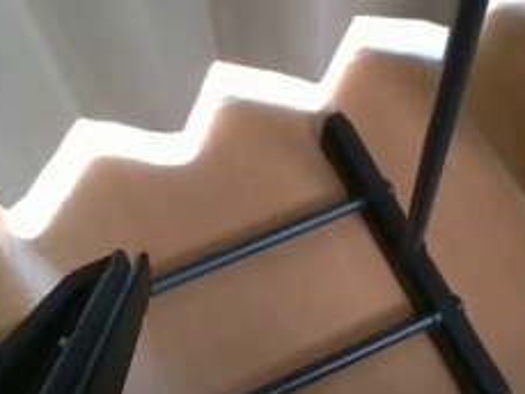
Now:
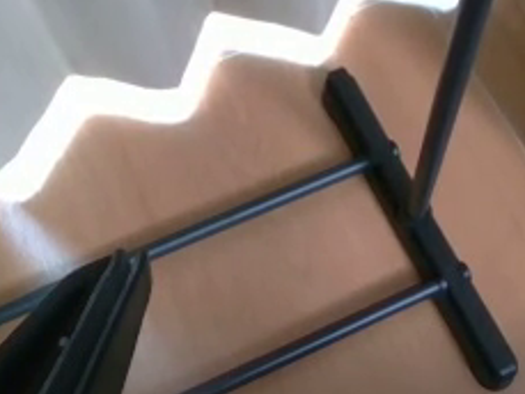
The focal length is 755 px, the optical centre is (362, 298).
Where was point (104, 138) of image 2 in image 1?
[110, 179]
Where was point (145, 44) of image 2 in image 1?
[151, 90]
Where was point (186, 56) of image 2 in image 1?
[191, 101]
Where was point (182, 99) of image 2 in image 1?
[185, 142]
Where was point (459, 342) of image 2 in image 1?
[454, 373]
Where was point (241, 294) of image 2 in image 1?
[242, 327]
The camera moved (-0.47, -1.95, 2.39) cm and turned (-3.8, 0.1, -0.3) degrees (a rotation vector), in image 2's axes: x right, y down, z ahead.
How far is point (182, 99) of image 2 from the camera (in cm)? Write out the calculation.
Same point in image 1: (185, 142)
Lens distortion: small
Corrected for the turn = (185, 142) rotated by (3.8, -0.1, 0.3) degrees = (182, 88)
Parallax in y = 88 - 99 = -11 px
Pixels from centre = 88 - 298 = -210 px
Depth = (focal length · move down - pixels from centre · move ahead) / parallax = (755 · (-1.95) - (-210) · 2.39) / (-11) = (-1472.25 - (-501.9)) / (-11) = -970.35 / (-11) = 88.2 cm
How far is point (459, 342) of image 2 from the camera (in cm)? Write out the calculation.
Same point in image 1: (454, 373)
Lens distortion: small
Corrected for the turn = (454, 373) rotated by (3.8, -0.1, 0.3) degrees = (452, 323)
Parallax in y = 323 - 342 = -19 px
Pixels from centre = 323 - 298 = 25 px
Depth = (focal length · move down - pixels from centre · move ahead) / parallax = (755 · (-1.95) - 25 · 2.39) / (-19) = (-1472.25 - 59.75) / (-19) = -1532 / (-19) = 80.6 cm
